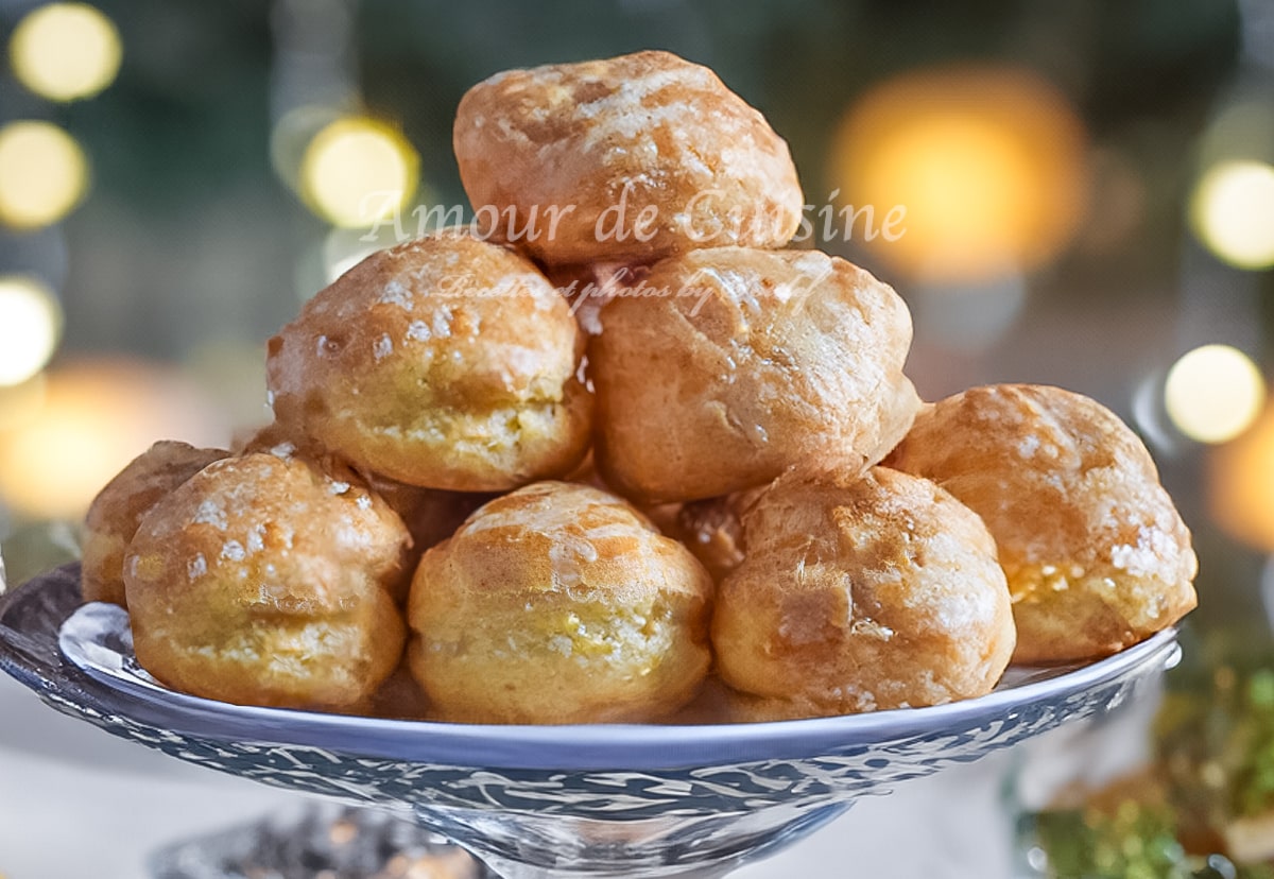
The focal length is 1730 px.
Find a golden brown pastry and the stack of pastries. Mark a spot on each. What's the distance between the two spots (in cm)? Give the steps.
Golden brown pastry: pixel (623, 160), depth ≈ 26.4 cm
Stack of pastries: pixel (625, 458), depth ≈ 26.6 cm
Difference across the image ≈ 4.5 cm
Depth difference = 26.6 - 26.4 = 0.2 cm
Distance = sqrt(difference across the image^2 + depth difference^2) = sqrt(4.5^2 + 0.2^2) = 4.5 cm
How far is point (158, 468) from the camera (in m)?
0.283
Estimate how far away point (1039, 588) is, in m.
0.260
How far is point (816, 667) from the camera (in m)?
0.239
